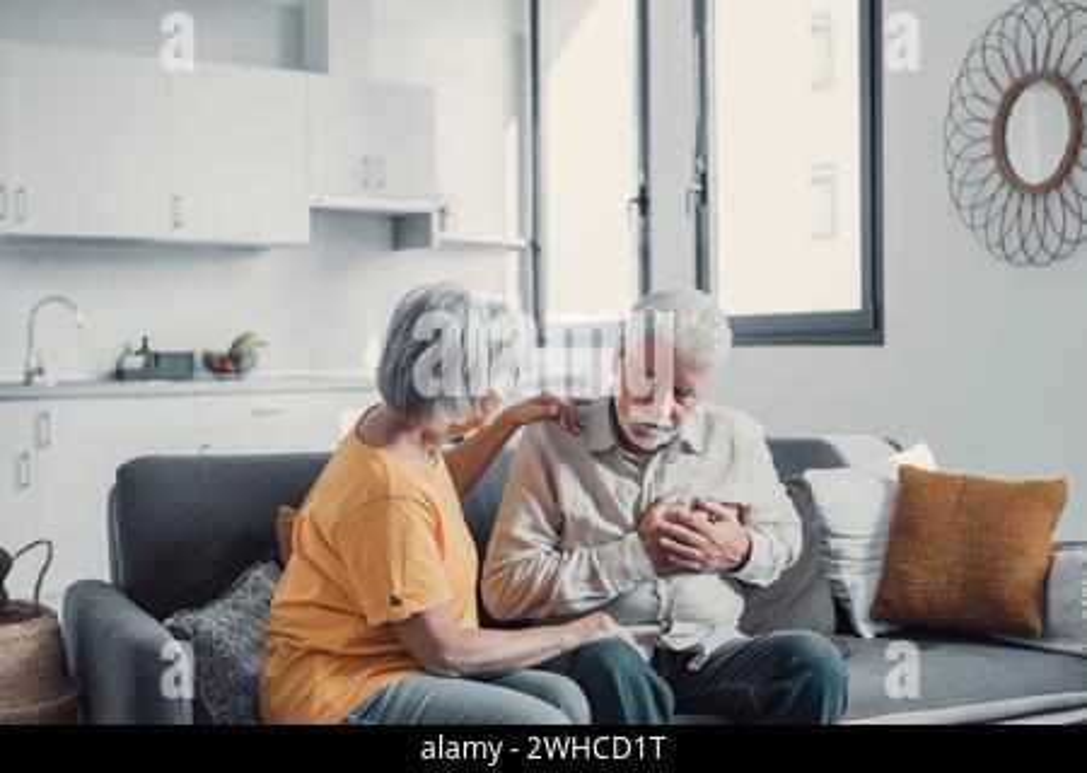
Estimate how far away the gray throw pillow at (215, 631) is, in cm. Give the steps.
Opposite edges: (257, 561), (231, 724)
Actual size ≈ 27.3 cm
Apparent size = √((257 − 231)² + (724 − 561)²) = 165 px
Focal length ≈ 1400 px
Depth = focal length × actual size ÷ apparent size = 1400 × 27.3 ÷ 165 = 231.6 cm
